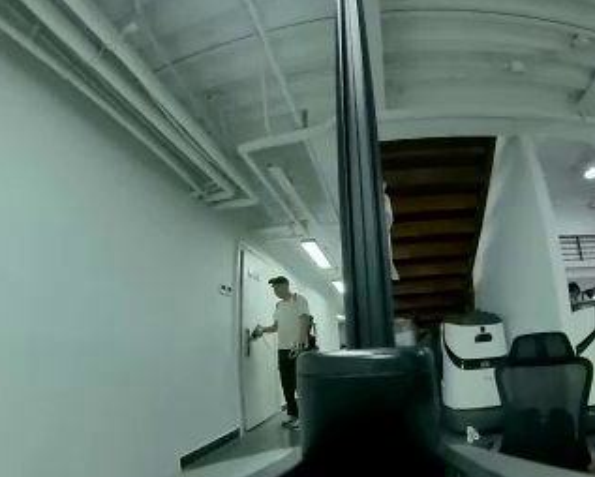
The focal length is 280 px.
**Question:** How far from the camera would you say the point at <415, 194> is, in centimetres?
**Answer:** 253.0

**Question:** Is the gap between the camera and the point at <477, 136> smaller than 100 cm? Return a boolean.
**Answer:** false

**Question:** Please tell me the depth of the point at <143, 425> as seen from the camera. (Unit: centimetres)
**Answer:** 154.2

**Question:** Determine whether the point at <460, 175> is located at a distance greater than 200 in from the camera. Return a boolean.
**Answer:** false

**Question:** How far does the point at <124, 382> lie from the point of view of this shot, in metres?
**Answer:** 1.543

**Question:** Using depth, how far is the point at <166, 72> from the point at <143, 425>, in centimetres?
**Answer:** 229.6

